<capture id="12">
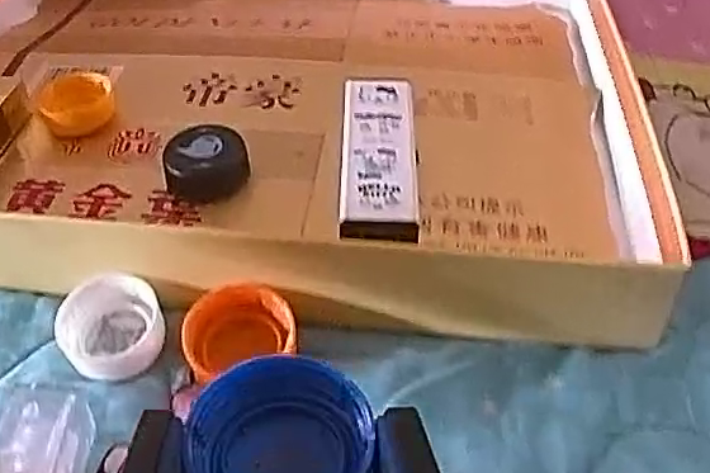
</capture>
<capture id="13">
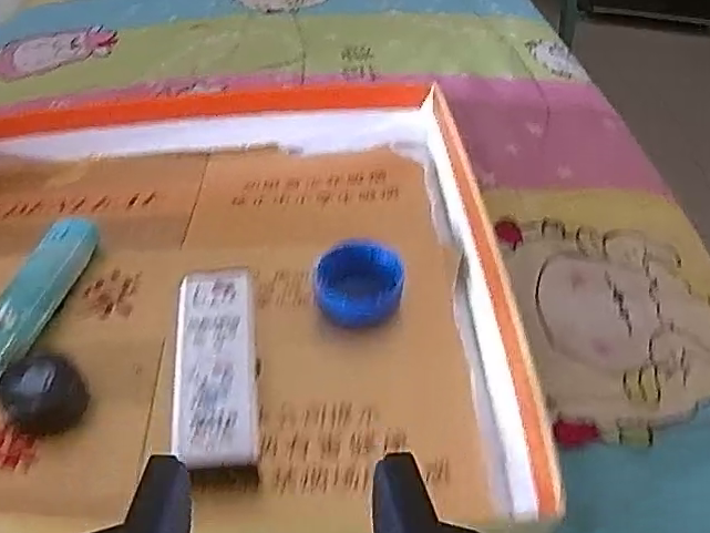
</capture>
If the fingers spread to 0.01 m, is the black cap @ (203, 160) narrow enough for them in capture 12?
No
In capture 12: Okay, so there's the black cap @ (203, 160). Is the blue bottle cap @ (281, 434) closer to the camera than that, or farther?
Closer
